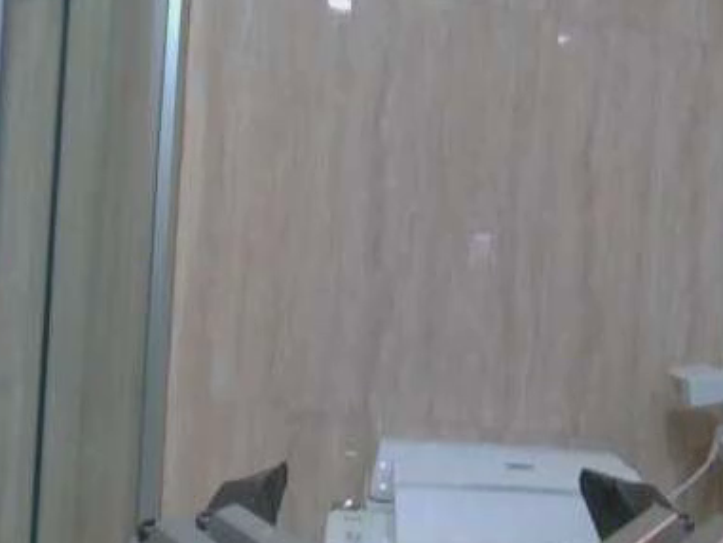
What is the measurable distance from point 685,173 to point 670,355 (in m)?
0.255

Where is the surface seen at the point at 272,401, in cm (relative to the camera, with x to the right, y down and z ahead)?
(-14.7, 16.7, 105.8)

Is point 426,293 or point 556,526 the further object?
point 426,293

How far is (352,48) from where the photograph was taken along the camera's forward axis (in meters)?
1.091

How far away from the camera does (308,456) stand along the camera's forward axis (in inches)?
41.60

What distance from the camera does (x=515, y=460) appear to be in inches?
35.07

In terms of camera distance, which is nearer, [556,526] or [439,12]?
[556,526]

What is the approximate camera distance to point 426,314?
107.7 centimetres

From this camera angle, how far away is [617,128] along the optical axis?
110.1 centimetres

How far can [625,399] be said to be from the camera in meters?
1.081

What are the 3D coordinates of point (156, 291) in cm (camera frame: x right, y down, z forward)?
(-33.5, 2.7, 105.5)

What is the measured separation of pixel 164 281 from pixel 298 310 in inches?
8.79

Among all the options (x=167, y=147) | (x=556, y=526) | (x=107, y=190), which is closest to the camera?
(x=556, y=526)

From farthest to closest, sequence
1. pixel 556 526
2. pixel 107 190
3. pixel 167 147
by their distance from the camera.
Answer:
pixel 167 147
pixel 107 190
pixel 556 526

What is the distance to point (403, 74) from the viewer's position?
109.3 cm

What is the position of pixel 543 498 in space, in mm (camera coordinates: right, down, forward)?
(236, 221, 776)

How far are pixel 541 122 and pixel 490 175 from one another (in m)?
0.120

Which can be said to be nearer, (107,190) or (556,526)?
(556,526)

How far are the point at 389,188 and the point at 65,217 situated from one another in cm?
51.8

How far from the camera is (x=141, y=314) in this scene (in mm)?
1037

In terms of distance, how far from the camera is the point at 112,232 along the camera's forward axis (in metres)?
0.960

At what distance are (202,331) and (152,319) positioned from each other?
0.080 metres

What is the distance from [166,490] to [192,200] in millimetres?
363
